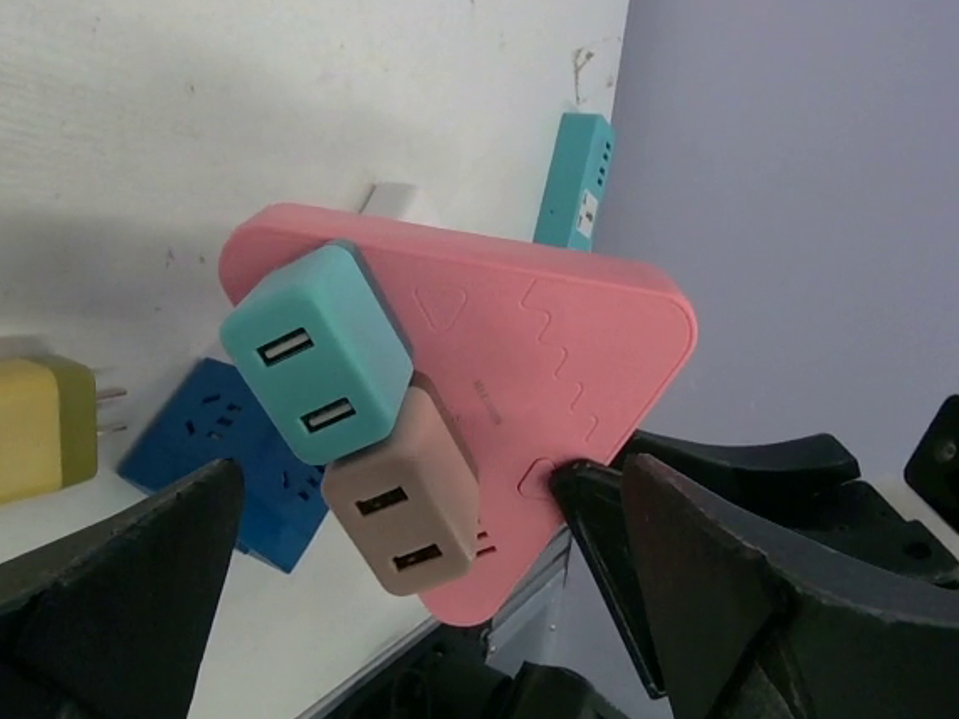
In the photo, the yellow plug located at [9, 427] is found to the left of the gripper.
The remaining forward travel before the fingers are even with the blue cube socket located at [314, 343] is 0.5 inches.
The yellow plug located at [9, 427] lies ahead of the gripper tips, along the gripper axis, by 1.3 inches.
